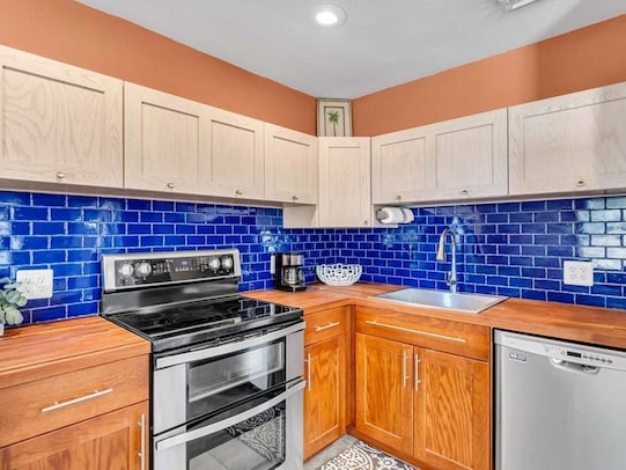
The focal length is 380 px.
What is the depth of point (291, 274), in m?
2.588
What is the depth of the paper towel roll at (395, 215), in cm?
262.5
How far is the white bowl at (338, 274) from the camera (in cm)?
284.4
